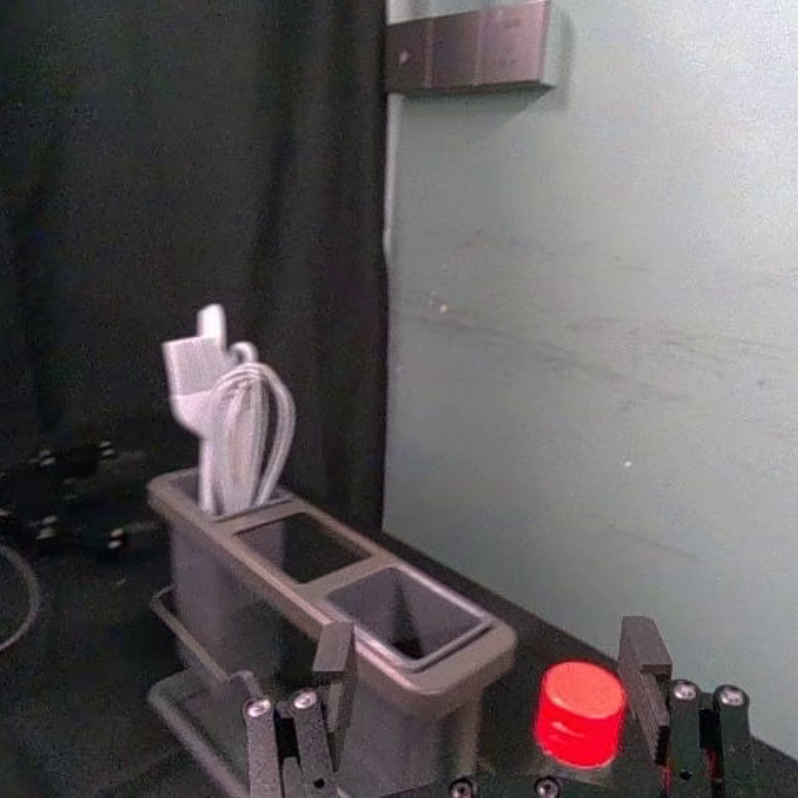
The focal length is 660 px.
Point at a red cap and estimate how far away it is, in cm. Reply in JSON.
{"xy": [583, 696], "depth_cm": 23.2}
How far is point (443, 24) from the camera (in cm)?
83.1
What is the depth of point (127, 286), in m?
0.866
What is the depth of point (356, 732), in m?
0.292
